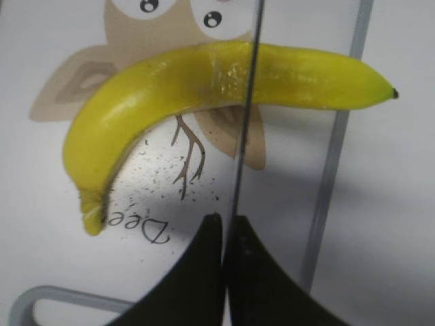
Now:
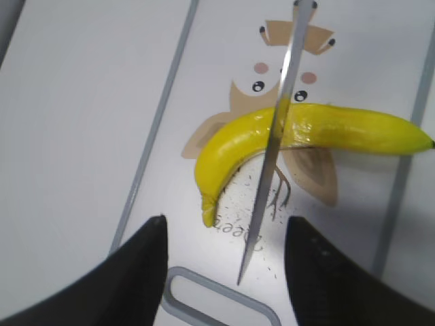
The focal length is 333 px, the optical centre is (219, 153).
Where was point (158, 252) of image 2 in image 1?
on the gripper
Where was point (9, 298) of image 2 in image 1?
out of view
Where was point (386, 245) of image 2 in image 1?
[324, 210]
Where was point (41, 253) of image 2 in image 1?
out of view
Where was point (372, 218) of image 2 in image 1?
[309, 180]
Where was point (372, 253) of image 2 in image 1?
[309, 223]
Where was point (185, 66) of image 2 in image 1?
out of view
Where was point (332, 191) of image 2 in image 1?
[259, 151]
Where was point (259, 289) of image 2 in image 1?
hidden
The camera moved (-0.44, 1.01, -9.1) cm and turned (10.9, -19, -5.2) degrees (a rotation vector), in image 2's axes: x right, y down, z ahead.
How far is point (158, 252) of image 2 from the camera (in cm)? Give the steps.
In image 1: it moves with the camera, so can't triangulate
Depth: about 10.7 cm
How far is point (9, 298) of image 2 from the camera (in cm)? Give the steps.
In image 1: out of view, so can't triangulate
Depth: about 34.7 cm
